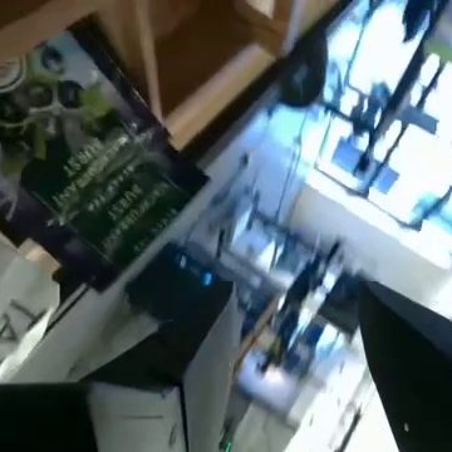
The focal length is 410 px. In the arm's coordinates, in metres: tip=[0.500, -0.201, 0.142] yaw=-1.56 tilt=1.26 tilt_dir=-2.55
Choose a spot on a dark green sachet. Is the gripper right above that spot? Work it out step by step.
Dark green sachet: pixel (72, 163)
Going straight down, the gripper lands at: (24, 130)
Gap right in the image ≈ 0.001 m
Gap up in the image ≈ -0.015 m
Image right, in the arm's axes = (cos(yaw), sin(yaw)) = (cos(-1.56), sin(-1.56)) = (0.011, -1.000)
Image up, in the arm's axes = (-sin(yaw), cos(yaw)) = (1.000, 0.011)
Move = gap right × image right + gap up × image up = 0.001 × (0.011, -1.000) + (-0.015) × (1.000, 0.011) = (-0.015, -0.001) m
Goal = tip + move = (0.500, -0.201) + (-0.015, -0.001) = (0.485, -0.202) m
Length of the move = √((-0.015)² + (-0.001)²) = 0.015 m
Lined up (within 0.02 m)? 0.015 < 0.02, so yes
